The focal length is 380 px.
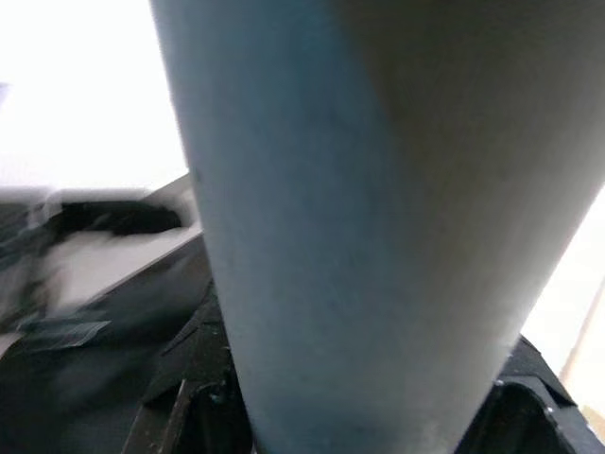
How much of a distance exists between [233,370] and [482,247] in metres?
0.042

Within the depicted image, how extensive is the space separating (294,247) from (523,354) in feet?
0.154

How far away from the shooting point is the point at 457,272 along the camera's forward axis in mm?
46

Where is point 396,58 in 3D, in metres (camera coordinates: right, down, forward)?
(0.009, -0.015, 0.036)

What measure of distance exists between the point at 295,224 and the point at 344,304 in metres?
0.013

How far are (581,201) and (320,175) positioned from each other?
0.033 meters

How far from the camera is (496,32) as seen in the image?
0.034 meters

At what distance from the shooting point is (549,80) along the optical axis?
36mm

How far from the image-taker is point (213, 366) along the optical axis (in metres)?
0.062

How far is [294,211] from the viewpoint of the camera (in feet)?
0.149

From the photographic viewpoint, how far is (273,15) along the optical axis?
36 mm

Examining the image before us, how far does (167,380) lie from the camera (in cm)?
6.1

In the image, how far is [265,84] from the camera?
0.130 feet

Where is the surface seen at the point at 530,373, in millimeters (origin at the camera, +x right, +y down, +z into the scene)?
(38, 25, 62)

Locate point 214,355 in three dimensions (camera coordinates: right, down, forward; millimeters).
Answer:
(-15, 22, 63)

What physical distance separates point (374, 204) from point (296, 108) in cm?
1.4

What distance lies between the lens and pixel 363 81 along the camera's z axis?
3.7 cm

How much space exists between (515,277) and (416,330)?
0.015 m
